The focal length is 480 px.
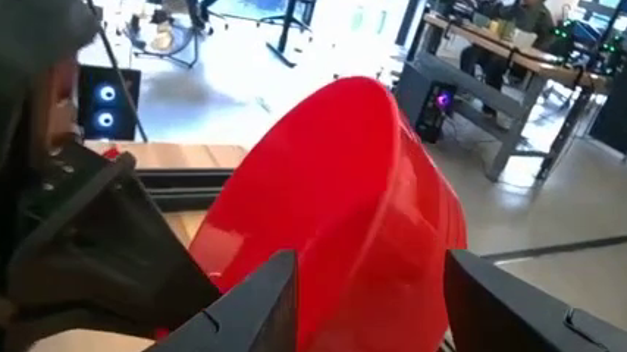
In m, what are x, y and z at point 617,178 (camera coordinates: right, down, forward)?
(2.674, 0.017, 4.057)

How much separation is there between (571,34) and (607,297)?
7.429 ft

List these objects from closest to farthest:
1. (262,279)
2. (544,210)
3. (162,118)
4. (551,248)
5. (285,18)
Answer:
(262,279) < (551,248) < (162,118) < (544,210) < (285,18)

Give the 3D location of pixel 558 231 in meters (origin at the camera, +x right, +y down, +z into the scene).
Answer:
(1.508, 0.338, 2.851)

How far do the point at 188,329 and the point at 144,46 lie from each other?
390.4 cm

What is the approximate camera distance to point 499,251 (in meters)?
2.456

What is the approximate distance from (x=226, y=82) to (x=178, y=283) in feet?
11.899

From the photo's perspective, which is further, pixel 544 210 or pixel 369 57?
pixel 369 57

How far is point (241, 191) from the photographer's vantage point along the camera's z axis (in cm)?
23.0

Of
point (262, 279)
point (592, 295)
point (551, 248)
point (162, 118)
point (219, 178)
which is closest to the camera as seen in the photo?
point (262, 279)

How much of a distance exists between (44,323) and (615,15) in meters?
4.985

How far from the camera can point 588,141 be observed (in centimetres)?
458.6

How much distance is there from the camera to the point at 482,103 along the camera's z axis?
139.19 inches

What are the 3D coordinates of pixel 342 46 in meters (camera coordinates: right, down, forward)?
(0.288, -1.256, 4.678)

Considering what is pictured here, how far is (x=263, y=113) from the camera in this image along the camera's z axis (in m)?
3.311

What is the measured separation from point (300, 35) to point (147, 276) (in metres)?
4.562

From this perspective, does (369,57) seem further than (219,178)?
Yes

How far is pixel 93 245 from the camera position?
0.170m

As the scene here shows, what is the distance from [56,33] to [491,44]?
11.022 ft

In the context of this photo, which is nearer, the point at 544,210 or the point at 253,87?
the point at 544,210

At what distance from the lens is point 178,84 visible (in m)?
3.401

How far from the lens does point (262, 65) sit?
428.9cm

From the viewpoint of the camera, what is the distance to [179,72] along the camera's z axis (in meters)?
3.631
